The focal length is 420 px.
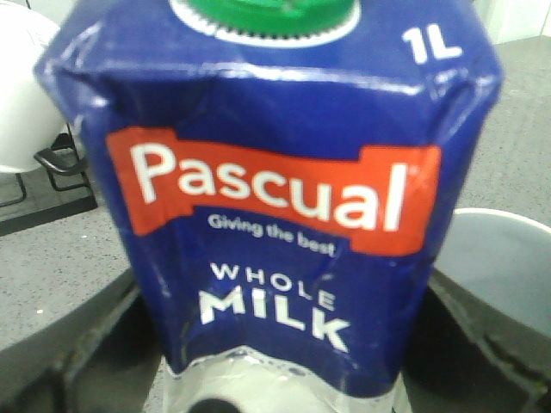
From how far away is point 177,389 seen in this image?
97 mm

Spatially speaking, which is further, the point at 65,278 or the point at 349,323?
the point at 65,278

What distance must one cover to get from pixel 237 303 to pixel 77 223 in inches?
12.35

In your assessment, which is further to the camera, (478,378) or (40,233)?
(40,233)

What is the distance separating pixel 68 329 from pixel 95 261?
0.863 feet

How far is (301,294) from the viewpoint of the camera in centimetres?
7.6

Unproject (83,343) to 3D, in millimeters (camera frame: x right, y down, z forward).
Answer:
(-32, 26, 72)

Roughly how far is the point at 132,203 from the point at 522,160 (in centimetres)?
45.9

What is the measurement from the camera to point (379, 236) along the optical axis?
6.5 centimetres

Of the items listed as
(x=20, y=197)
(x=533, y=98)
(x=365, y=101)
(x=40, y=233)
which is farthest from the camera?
(x=533, y=98)

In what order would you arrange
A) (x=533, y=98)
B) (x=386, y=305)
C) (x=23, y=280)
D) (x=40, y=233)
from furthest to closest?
(x=533, y=98) > (x=40, y=233) > (x=23, y=280) > (x=386, y=305)

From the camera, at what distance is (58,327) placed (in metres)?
0.074

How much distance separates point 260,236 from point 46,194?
0.361m

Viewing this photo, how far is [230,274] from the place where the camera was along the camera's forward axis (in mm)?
76

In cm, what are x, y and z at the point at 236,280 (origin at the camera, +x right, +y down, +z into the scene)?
(-0.7, 1.7, 7.7)

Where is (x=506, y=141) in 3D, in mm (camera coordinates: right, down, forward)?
(252, -50, 466)

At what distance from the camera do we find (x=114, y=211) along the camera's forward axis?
69mm

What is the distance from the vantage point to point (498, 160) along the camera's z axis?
1.425 feet

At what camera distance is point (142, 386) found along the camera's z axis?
95mm

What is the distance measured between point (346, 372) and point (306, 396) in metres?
0.011

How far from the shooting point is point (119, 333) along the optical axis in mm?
81

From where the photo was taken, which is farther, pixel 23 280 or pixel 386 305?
pixel 23 280

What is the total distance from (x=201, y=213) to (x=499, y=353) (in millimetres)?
52
